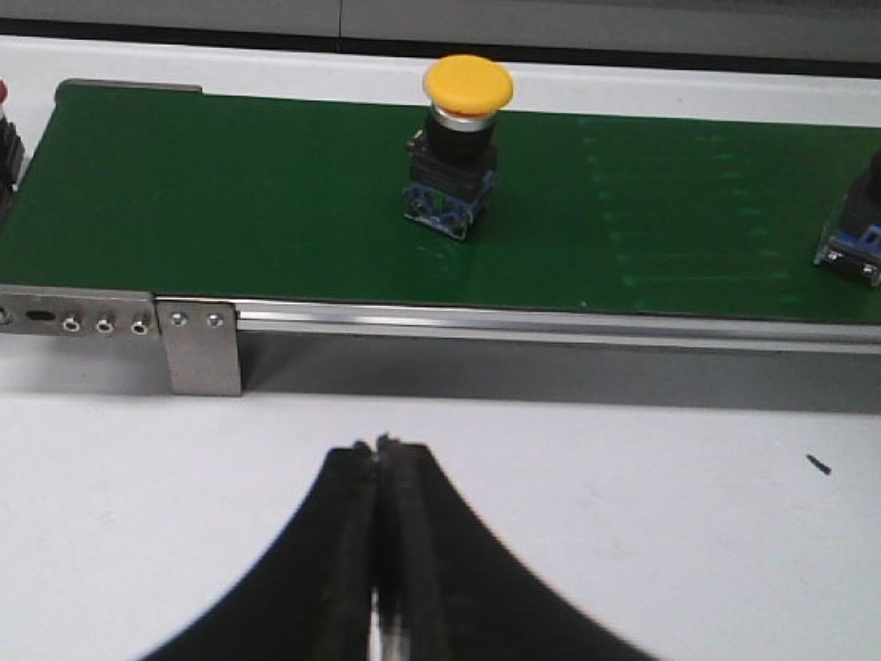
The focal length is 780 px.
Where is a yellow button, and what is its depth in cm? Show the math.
Pixel: (464, 83)
Edges: (424, 85), (512, 85)
Apparent size = 512 - 424 = 88 px
Actual size ~ 3.7 cm
Distance = focal length * actual size / apparent size = 780 * 3.7 / 88 = 32.8 cm
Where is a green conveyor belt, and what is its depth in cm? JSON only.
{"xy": [171, 193], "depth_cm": 38.1}
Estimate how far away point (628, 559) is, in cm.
34.9
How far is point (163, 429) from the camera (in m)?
0.375
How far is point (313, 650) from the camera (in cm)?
6.6
